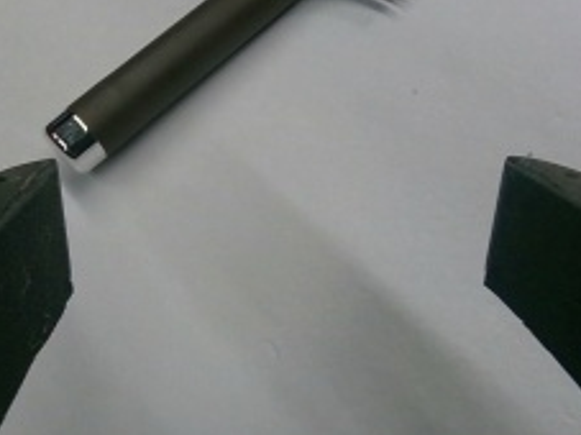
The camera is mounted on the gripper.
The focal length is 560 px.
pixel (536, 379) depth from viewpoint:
13 cm.
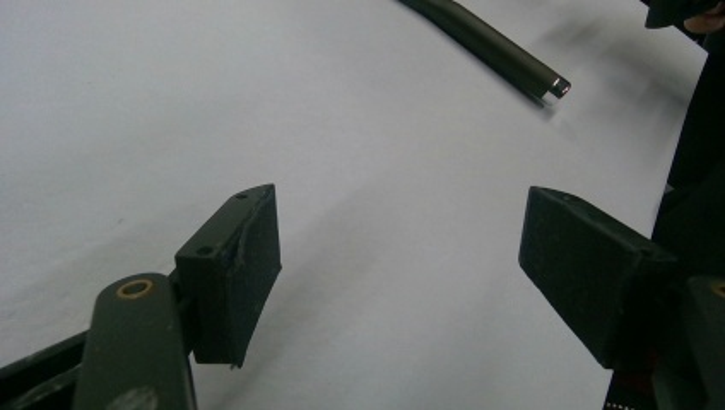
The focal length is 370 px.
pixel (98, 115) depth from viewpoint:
15 cm.
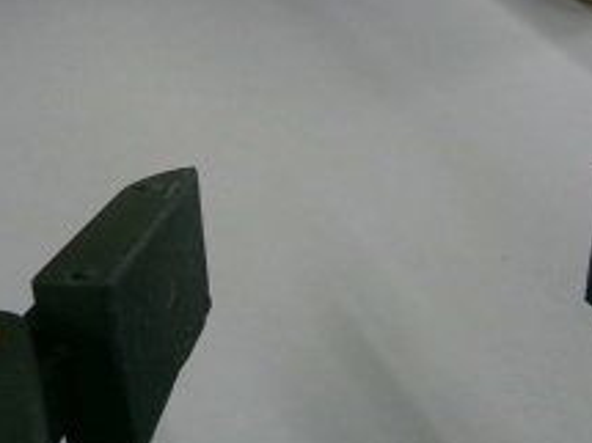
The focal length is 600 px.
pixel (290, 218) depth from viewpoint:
19 cm.
